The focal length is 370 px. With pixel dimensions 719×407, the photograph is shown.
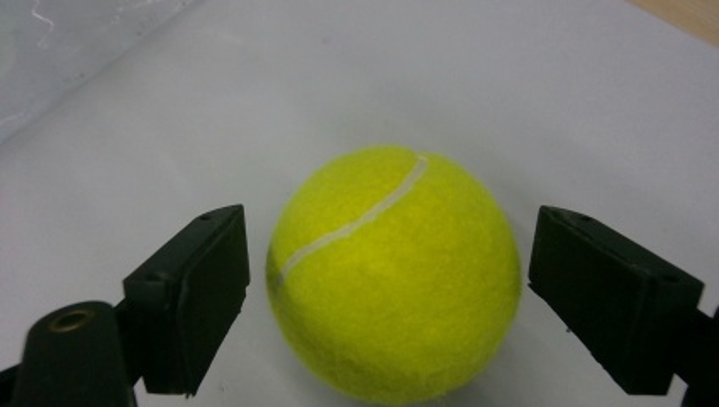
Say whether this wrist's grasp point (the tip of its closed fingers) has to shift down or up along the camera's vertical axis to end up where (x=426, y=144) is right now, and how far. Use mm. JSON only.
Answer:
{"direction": "up", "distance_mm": 30}

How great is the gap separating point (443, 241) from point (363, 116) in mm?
96

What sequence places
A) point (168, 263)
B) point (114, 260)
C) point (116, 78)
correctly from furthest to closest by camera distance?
point (116, 78) → point (114, 260) → point (168, 263)

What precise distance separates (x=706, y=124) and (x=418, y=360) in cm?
16.0

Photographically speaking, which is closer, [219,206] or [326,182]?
[326,182]

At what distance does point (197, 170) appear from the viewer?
5.96 inches

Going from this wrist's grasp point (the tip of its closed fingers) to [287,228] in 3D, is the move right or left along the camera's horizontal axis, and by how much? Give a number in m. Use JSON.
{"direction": "left", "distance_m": 0.023}

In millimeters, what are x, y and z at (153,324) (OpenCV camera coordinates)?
(-34, 20, 61)

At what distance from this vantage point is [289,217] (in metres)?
0.074

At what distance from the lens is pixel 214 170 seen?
0.495 feet

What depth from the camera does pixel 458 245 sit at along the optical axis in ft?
0.240

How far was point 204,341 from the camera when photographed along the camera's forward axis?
0.231 feet

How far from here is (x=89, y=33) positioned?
180mm

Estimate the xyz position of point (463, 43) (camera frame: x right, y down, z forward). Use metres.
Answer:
(0.048, -0.072, 0.167)

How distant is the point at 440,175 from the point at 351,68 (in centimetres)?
11.0

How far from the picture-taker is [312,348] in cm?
8.2

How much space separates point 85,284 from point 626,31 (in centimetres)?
24.9

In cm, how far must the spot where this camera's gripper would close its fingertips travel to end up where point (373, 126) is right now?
5.7

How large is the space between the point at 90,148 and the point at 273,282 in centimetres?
13.4

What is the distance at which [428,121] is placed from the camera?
15.4cm

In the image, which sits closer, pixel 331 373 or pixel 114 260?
pixel 331 373

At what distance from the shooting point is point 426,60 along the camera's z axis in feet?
0.539

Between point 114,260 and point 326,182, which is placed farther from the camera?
point 114,260

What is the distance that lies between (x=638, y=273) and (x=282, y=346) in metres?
0.105

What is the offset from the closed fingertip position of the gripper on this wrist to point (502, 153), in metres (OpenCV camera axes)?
(0.049, -0.026, 0.035)

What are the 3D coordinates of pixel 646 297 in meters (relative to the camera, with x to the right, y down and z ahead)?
(0.051, 0.017, 0.064)

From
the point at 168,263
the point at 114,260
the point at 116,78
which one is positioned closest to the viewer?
the point at 168,263
